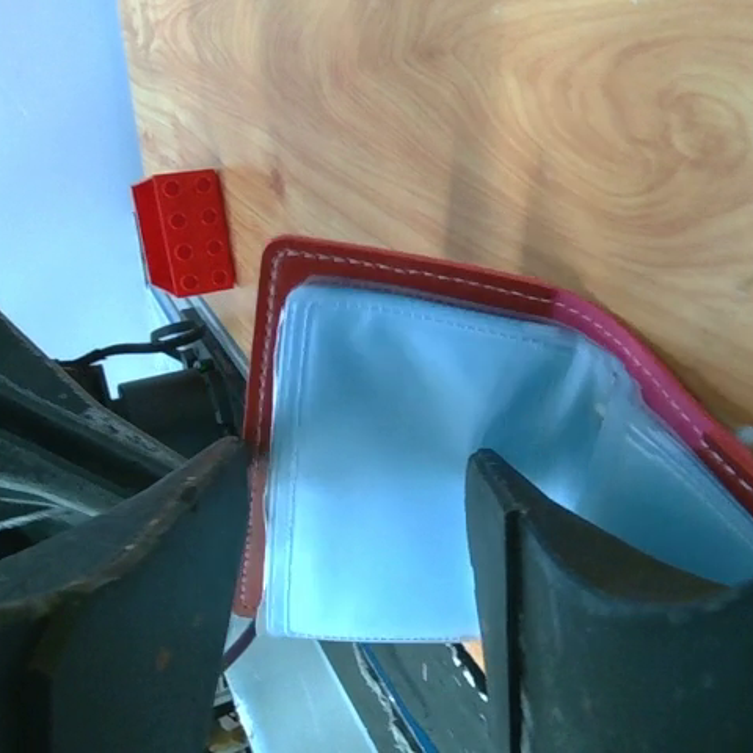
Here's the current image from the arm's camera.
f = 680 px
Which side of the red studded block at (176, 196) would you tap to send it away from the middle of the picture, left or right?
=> Right
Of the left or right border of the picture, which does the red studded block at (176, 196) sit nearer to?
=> Left
